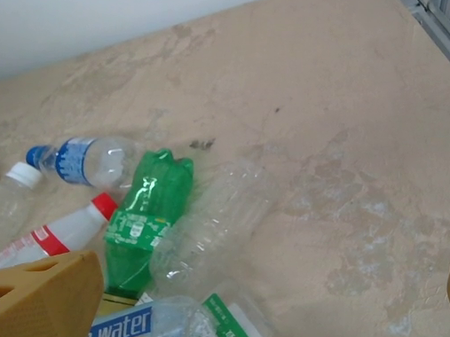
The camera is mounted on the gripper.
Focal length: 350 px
If the hand keeps moving straight where it points, how far until the fingertips are level with the blue label @ 119,328 (cm)? A rough figure will do.
Answer:
Approximately 7 cm.
You're trying to reach the blue label @ 119,328. Move left or right?
Answer:
Left.
Should the gripper go up or down in the onboard camera view so it's aimed squarely at the blue label @ 119,328?
Answer:
Down.
